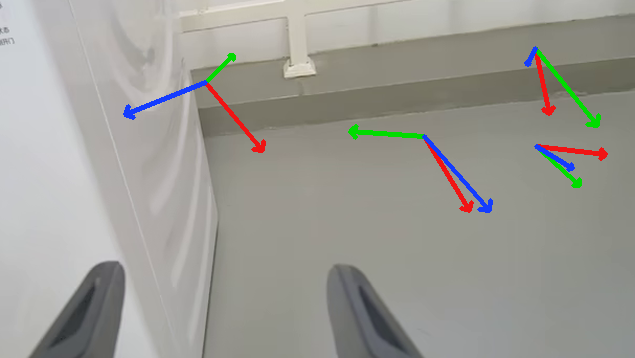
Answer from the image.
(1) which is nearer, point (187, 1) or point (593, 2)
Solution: point (187, 1)
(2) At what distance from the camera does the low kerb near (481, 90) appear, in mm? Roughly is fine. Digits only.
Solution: 1110
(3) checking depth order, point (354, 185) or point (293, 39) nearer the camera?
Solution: point (354, 185)
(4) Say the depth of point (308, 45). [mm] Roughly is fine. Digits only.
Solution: 1242
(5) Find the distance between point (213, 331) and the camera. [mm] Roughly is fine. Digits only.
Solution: 663
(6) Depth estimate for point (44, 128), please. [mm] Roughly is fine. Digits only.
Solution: 308
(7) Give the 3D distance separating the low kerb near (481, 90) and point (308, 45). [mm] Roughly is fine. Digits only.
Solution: 393
